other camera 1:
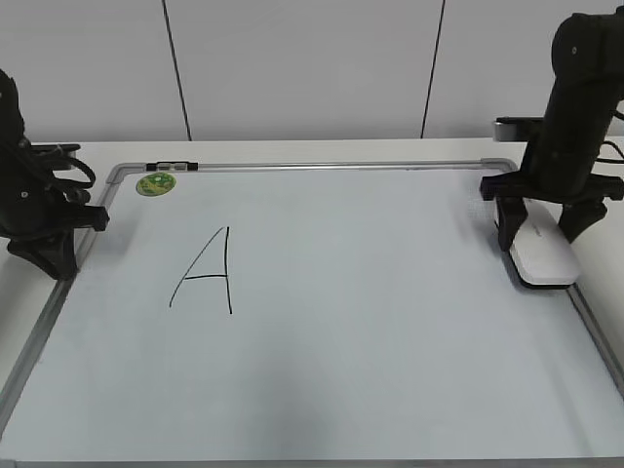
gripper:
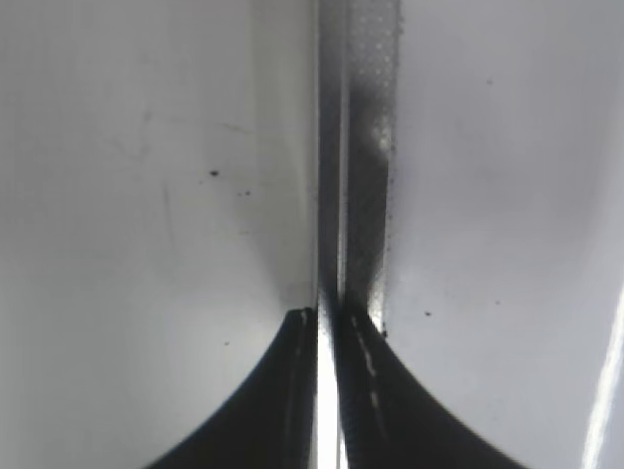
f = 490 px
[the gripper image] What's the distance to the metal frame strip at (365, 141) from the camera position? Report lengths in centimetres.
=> 10.1 cm
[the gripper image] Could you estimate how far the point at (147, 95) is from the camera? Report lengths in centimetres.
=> 10.0 cm
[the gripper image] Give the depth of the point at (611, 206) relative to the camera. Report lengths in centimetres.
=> 10.8 cm
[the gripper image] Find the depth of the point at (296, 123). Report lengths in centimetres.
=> 10.2 cm
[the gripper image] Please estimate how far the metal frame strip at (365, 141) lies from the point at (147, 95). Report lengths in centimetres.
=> 4.6 cm
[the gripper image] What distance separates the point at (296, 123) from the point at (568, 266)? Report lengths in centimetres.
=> 6.9 cm
